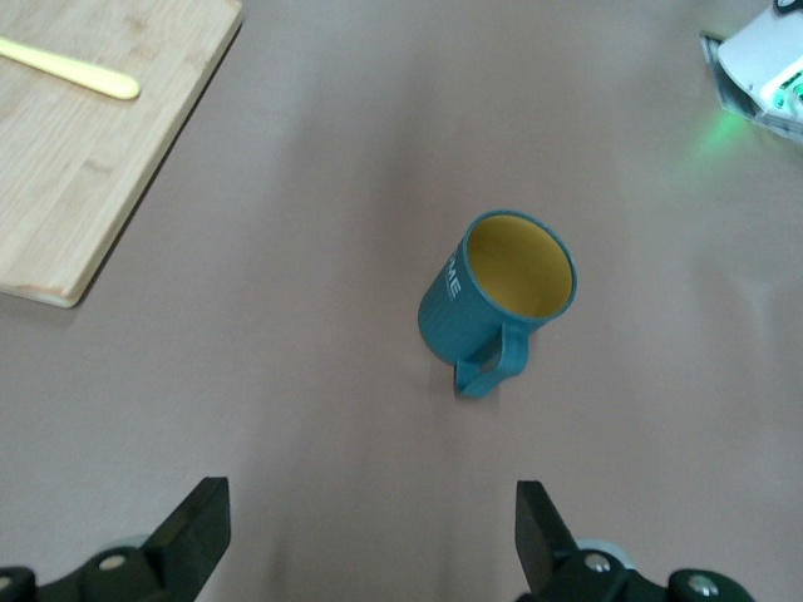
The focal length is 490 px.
Operator: Please tell me how long the cup is. Give it in millimetres. Reply in plain English.
Robot: I'd say 118 mm.
Operator: How wide is the cup where the fingers would close on it? Give it in millimetres. Reply in plain English.
Robot: That'd be about 70 mm.
